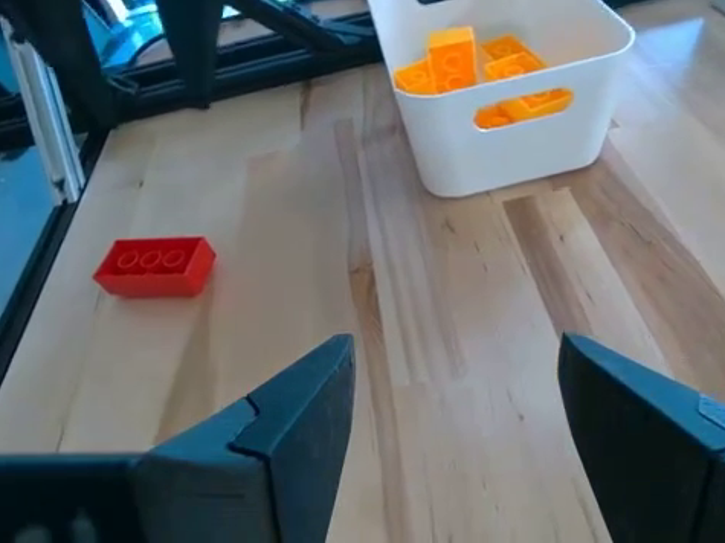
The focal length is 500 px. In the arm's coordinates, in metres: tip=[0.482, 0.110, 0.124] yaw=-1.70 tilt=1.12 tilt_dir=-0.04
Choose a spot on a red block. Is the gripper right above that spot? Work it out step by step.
Red block: pixel (153, 267)
Spot straight below the gripper: (497, 521)
Error right in the image ~ -0.191 m
Error up in the image ~ 0.144 m
Image right, in the arm's axes = (cos(yaw), sin(yaw)) = (cos(-1.70), sin(-1.70)) = (-0.129, -0.992)
Image up, in the arm's axes = (-sin(yaw), cos(yaw)) = (0.992, -0.129)
Move = error right * image right + error up * image up = -0.191 * (-0.129, -0.992) + 0.144 * (0.992, -0.129) = (0.167, 0.171) m
New position = tip + move = (0.482, 0.110) + (0.167, 0.171) = (0.649, 0.281) m
Length of the move = sqrt(0.167**2 + 0.171**2) = 0.239 m
Lined up (within 0.02 m)? 0.239 >= 0.02, so no
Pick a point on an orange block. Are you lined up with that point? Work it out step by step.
Orange block: pixel (452, 49)
Spot straight below the gripper: (497, 521)
Error right in the image ~ 0.005 m (measured parallel to the ground, though from here the point appears left of the landing spot)
Error up in the image ~ 0.275 m
Image right, in the arm's axes = (cos(yaw), sin(yaw)) = (cos(-1.70), sin(-1.70)) = (-0.129, -0.992)
Image up, in the arm's axes = (-sin(yaw), cos(yaw)) = (0.992, -0.129)
Move = error right * image right + error up * image up = 0.005 * (-0.129, -0.992) + 0.275 * (0.992, -0.129) = (0.272, -0.040) m
New position = tip + move = (0.482, 0.110) + (0.272, -0.040) = (0.754, 0.070) m
Length of the move = sqrt(0.272**2 + (-0.040)**2) = 0.275 m
Lined up (within 0.02 m)? 0.275 >= 0.02, so no
